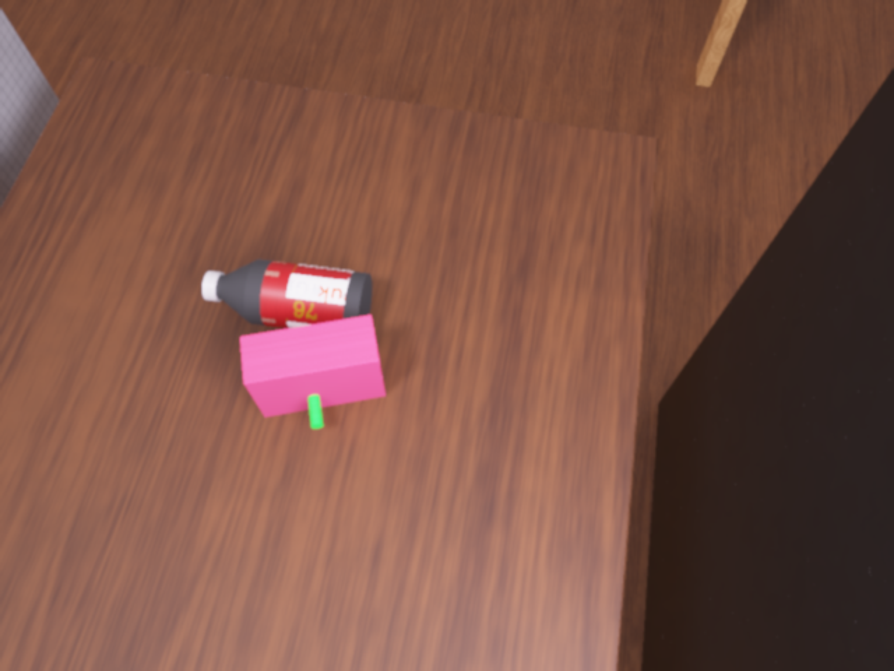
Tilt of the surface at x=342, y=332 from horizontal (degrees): 0°
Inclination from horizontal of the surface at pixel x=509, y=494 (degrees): 0°
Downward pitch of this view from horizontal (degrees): 64°
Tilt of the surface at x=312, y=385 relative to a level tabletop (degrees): 90°
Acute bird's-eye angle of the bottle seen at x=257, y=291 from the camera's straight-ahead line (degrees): 82°
